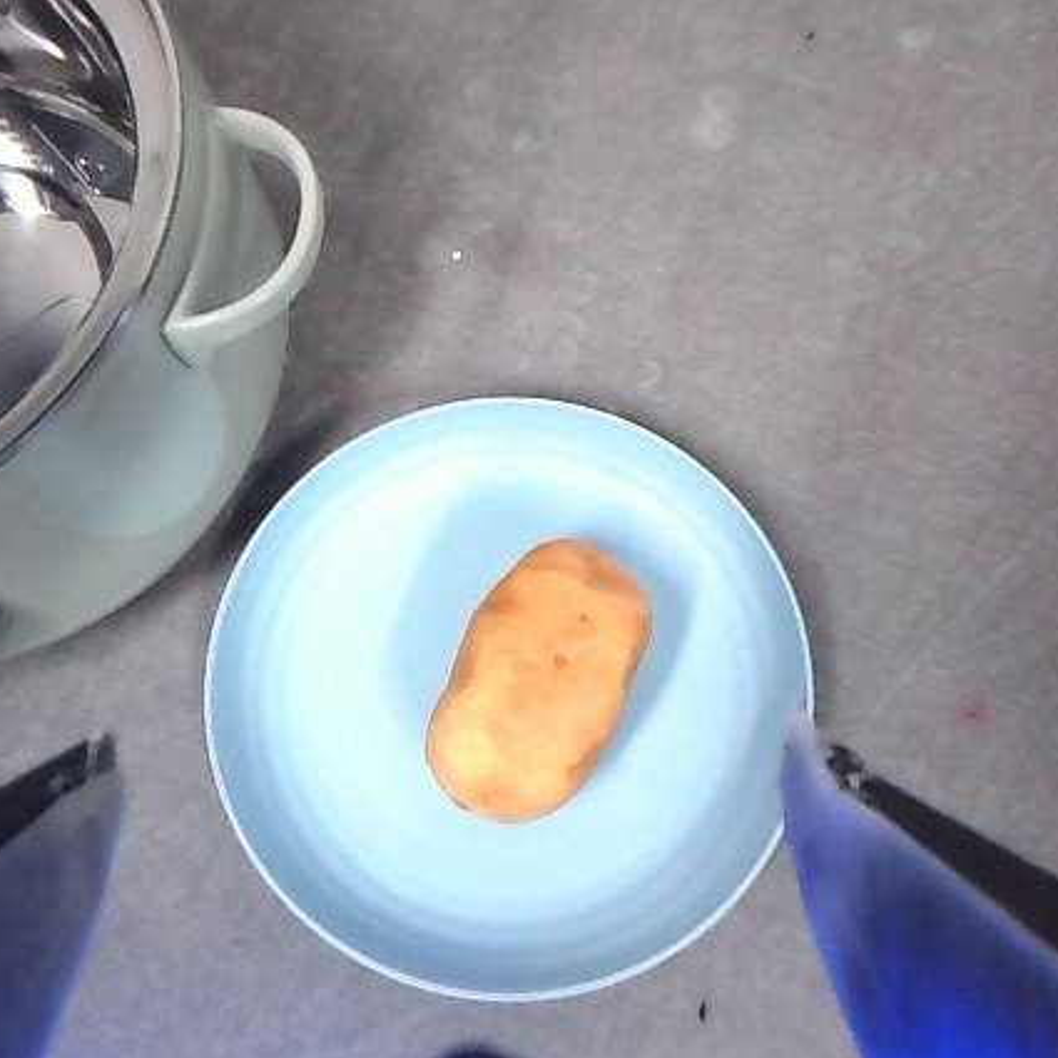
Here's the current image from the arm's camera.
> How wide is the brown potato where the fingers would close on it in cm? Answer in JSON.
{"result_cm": 5.2}
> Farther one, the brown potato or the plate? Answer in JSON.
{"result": "plate"}
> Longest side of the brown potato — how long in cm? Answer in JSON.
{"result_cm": 9.0}
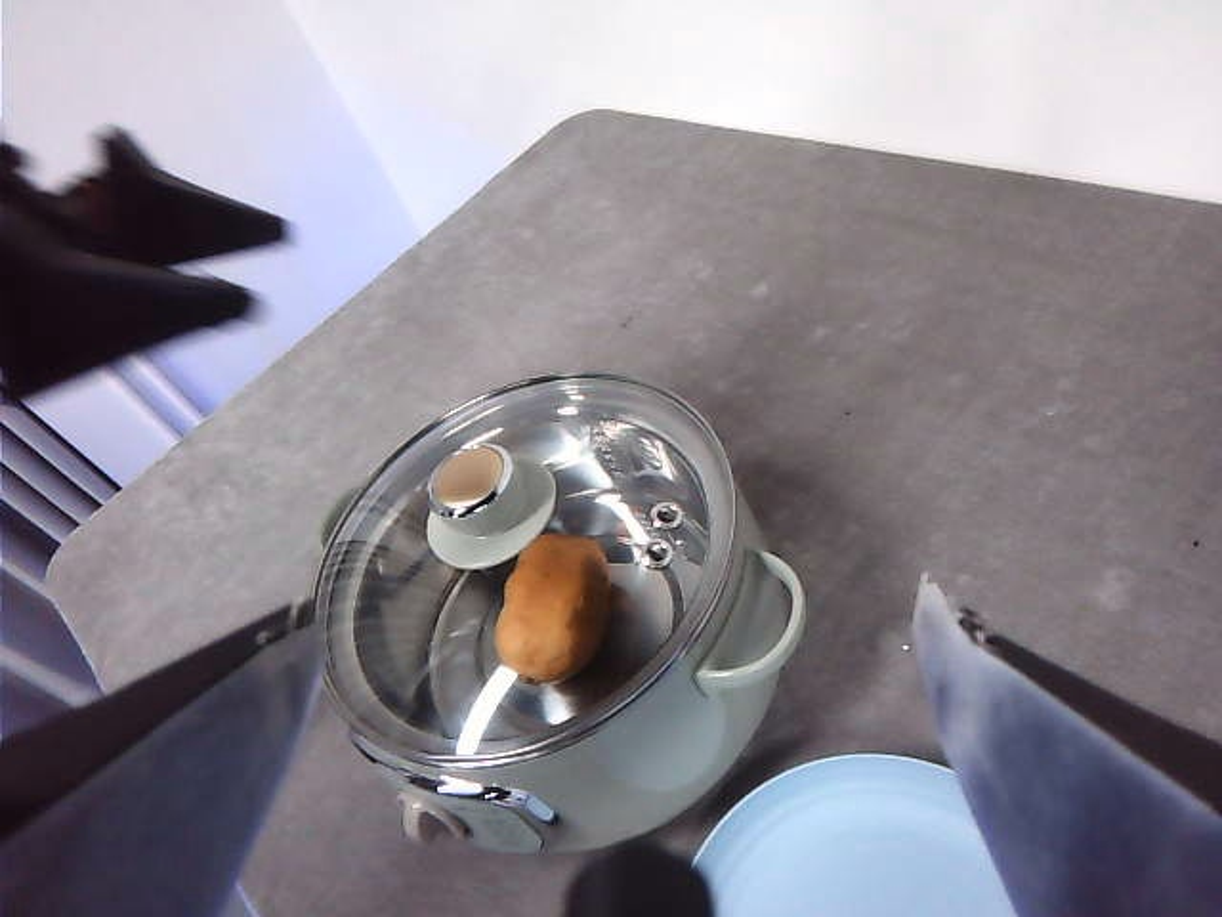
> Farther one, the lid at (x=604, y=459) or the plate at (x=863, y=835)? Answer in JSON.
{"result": "lid"}
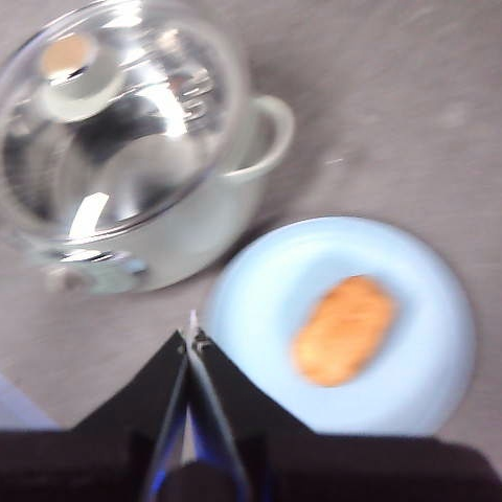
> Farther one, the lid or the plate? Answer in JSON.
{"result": "lid"}
